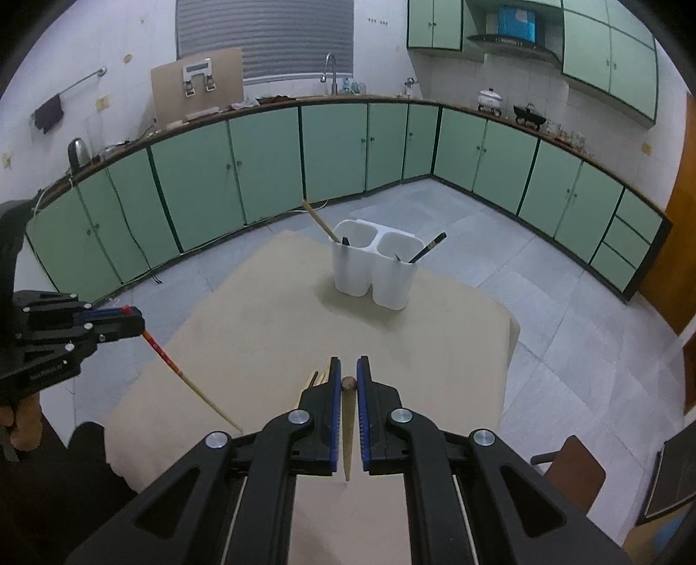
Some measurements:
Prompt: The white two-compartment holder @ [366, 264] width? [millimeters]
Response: Approx. 139mm.

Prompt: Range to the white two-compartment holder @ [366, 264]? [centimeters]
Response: Approx. 43.1cm.

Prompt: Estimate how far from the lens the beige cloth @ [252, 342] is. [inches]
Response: Approx. 16.9in.

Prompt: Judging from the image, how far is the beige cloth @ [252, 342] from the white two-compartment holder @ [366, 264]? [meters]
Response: Approx. 0.231m.

